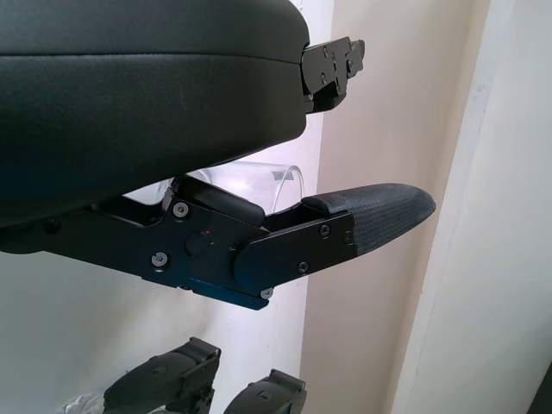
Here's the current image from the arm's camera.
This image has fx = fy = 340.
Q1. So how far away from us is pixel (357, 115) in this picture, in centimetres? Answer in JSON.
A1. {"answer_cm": 52.7}

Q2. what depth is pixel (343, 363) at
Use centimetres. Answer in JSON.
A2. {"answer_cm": 67.9}

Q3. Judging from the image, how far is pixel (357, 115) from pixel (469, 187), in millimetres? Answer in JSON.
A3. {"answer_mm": 204}

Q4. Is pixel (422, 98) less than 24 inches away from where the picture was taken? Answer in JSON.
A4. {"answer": true}

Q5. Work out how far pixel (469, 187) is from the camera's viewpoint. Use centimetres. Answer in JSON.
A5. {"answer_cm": 51.3}

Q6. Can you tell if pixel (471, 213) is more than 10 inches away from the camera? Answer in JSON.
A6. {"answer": true}

